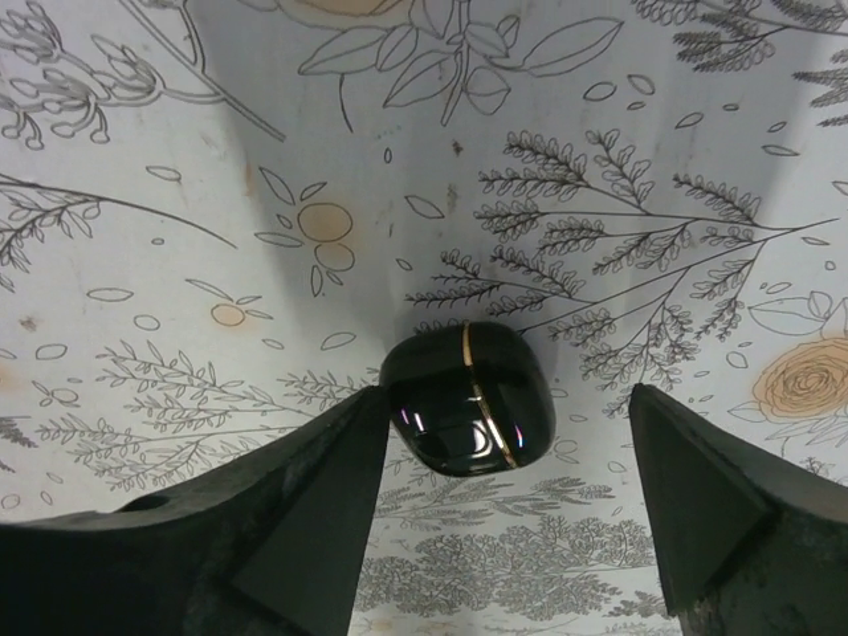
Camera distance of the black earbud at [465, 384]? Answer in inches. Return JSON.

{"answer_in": 5.7}

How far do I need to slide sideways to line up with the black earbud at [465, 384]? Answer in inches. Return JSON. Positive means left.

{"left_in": 0.4}

